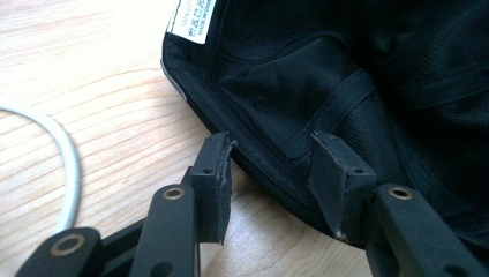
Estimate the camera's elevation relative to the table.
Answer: 11.7 centimeters
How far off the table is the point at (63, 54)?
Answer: 0.0 centimeters
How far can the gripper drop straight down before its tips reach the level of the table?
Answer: 2.0 centimeters
